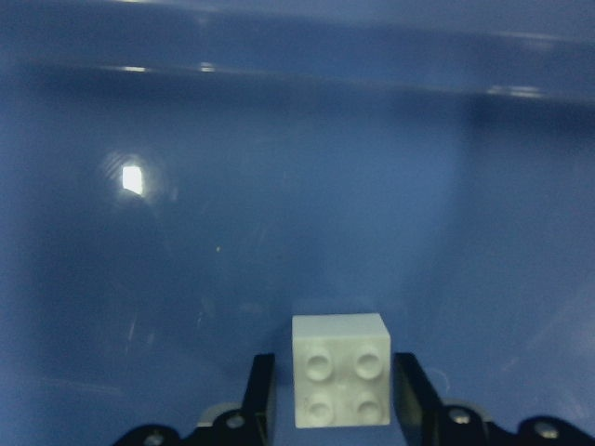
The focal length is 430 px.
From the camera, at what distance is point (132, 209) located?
0.496ft

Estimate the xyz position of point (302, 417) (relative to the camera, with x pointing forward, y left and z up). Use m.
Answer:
(0.144, -0.001, -0.064)

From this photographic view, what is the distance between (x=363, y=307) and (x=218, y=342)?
2.17 inches

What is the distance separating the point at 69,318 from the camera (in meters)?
0.158

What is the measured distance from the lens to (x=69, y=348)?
159mm

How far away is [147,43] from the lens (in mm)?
133

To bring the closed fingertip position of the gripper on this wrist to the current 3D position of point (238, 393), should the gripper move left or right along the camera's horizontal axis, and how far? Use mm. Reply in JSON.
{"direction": "left", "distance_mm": 36}

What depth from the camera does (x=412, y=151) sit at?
149 mm

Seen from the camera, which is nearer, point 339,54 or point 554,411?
point 339,54

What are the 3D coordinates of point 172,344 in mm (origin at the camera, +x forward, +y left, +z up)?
(160, 47, -44)

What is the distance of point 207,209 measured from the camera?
152 mm

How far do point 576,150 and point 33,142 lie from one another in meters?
0.188

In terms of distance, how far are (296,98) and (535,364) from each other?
0.132 metres

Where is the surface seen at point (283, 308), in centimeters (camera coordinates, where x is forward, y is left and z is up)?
(15.8, 0.6, -3.1)

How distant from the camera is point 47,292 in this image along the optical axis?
6.13 inches

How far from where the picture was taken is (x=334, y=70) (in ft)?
0.460

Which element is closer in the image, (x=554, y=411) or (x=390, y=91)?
(x=390, y=91)

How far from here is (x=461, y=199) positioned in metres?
0.152

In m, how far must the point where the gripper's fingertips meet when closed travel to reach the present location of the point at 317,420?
0.020

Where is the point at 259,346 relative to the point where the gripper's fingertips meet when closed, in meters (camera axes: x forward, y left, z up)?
(0.000, 0.027, 0.012)

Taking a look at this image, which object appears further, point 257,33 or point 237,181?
point 237,181

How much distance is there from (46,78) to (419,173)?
13.0cm

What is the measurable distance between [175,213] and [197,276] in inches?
0.95

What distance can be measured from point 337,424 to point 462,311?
61 millimetres
